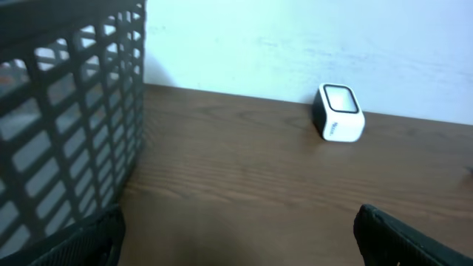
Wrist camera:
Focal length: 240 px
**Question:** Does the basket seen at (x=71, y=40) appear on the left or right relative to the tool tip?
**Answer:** left

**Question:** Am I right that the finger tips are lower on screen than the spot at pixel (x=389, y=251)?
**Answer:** no

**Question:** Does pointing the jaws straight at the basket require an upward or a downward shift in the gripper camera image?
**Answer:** up

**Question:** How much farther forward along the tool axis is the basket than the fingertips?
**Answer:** 9.7 cm

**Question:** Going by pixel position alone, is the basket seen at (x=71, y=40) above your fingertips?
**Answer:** yes

